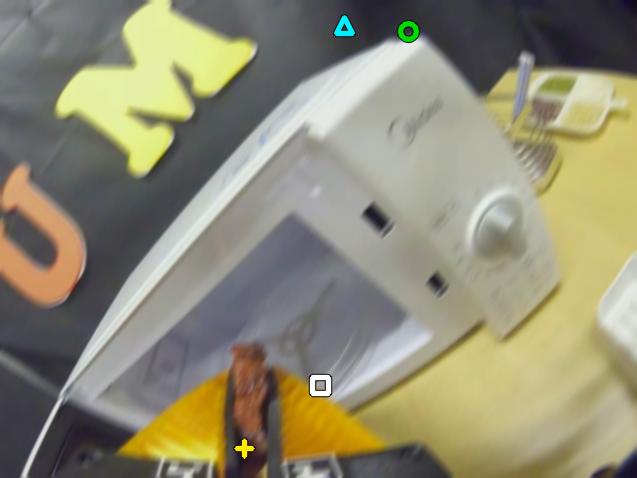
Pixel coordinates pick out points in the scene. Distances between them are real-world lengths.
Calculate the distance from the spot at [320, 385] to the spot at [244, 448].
23.9 centimeters
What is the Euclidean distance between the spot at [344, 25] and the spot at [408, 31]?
14.5 centimeters
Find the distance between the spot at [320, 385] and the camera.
30.1 centimeters
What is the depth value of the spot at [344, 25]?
49.3 centimeters
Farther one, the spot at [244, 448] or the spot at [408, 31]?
the spot at [408, 31]
